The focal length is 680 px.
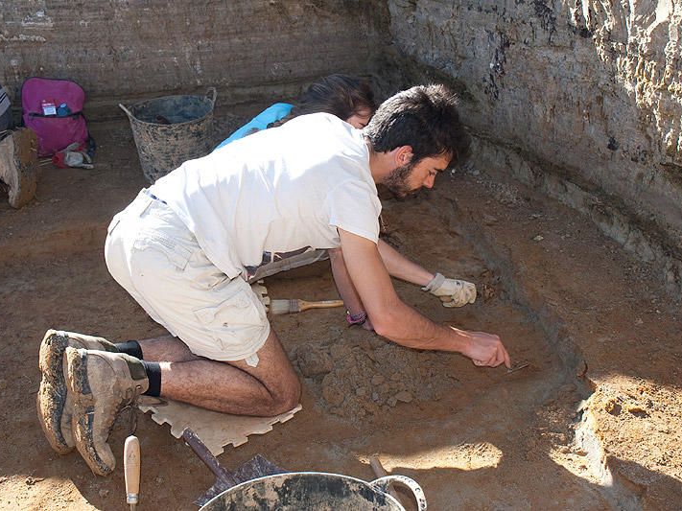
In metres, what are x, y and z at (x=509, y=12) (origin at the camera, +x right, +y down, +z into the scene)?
(0.89, -1.28, 3.61)

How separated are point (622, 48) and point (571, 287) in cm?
107

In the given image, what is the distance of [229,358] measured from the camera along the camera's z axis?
2.45 m

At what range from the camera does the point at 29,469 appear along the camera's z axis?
240 cm

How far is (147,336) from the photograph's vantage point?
3.13m

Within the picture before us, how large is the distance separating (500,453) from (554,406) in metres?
0.32

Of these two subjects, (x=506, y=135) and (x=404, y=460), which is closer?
(x=404, y=460)

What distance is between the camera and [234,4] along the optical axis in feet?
15.5

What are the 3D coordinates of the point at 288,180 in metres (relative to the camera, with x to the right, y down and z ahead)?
(-0.17, -0.24, 2.19)

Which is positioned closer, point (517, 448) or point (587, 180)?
point (517, 448)

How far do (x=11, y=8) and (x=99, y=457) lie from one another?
3450mm

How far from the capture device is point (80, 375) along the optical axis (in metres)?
2.23

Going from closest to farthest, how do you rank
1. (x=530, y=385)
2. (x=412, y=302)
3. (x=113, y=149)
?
(x=530, y=385) → (x=412, y=302) → (x=113, y=149)

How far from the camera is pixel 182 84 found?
488 centimetres

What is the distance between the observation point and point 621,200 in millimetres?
3308

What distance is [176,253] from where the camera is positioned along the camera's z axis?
2.24m

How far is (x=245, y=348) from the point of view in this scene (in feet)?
7.98

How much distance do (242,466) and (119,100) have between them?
3335 millimetres

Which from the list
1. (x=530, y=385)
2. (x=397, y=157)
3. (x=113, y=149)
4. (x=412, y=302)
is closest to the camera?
(x=397, y=157)

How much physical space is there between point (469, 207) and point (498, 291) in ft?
2.13

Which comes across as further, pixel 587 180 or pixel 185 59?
pixel 185 59

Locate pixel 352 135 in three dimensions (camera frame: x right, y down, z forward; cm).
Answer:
(4, -41, 232)

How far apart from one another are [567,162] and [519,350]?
116 cm
